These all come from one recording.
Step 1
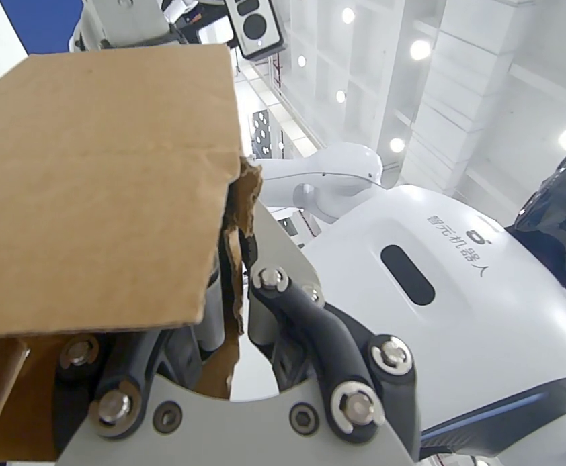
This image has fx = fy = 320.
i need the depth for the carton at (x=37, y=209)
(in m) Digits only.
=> 0.06
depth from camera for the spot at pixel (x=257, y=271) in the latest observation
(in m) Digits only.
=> 0.09
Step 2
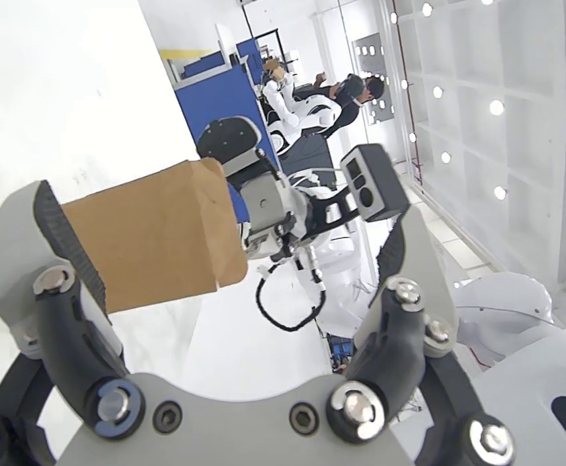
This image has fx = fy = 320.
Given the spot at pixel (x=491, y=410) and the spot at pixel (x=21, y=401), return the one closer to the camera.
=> spot at pixel (x=21, y=401)
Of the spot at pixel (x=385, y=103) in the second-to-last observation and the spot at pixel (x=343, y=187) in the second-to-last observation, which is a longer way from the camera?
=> spot at pixel (x=385, y=103) in the second-to-last observation
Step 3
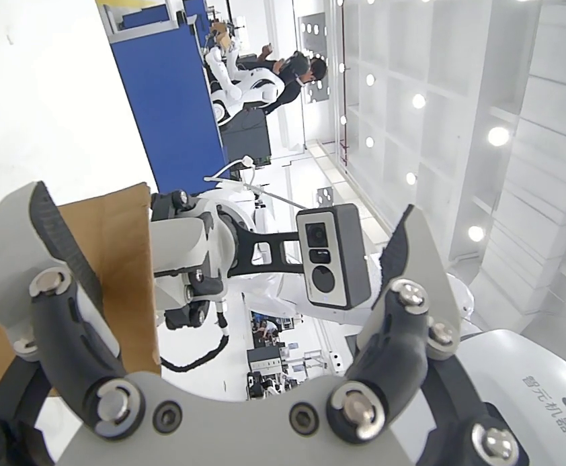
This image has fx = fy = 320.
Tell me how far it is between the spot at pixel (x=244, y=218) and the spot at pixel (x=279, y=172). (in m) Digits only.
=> 7.02
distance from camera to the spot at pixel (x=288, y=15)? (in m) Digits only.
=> 6.50
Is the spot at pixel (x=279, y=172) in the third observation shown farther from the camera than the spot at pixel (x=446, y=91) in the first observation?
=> yes
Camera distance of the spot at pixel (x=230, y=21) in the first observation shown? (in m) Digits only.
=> 0.23
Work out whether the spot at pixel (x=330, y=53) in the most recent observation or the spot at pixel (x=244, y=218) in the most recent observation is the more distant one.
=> spot at pixel (x=330, y=53) in the most recent observation
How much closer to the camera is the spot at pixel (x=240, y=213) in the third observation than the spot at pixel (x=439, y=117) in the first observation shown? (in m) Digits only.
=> 5.50
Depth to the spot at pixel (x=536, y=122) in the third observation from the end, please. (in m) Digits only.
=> 5.15
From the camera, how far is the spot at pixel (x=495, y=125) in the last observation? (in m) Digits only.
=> 5.06
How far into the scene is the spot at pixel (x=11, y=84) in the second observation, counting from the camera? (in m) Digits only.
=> 0.23
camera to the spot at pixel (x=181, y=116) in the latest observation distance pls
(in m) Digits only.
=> 1.05
